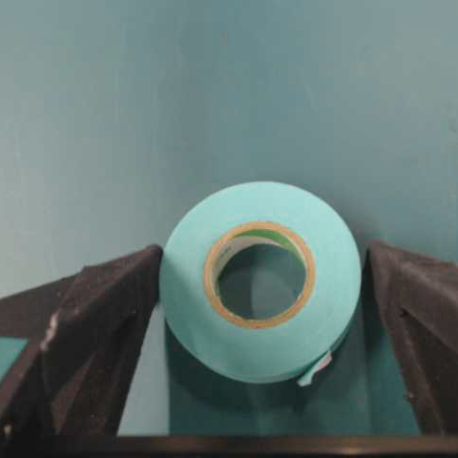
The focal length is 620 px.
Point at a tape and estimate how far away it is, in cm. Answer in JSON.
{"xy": [186, 287], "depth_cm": 16.4}
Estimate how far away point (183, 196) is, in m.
0.187
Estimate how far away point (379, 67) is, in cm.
19.5
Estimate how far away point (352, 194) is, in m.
0.181
